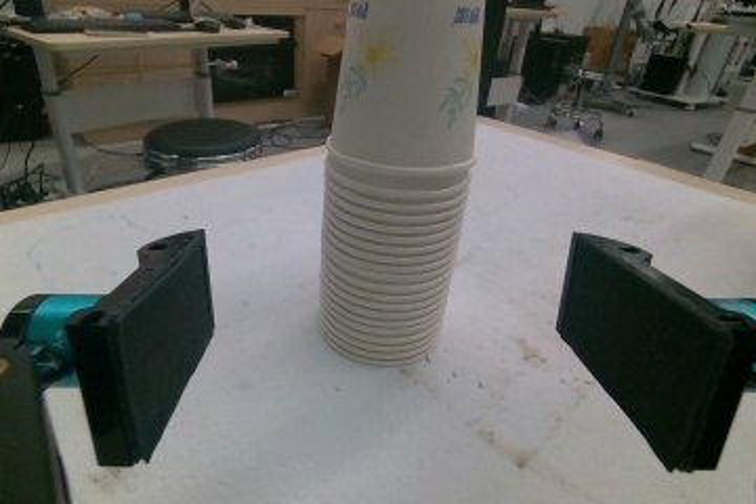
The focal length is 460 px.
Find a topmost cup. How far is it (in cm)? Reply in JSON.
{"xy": [410, 59], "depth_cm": 17.4}
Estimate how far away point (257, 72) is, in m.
2.592
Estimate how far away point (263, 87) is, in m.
2.650
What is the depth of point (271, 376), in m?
0.231
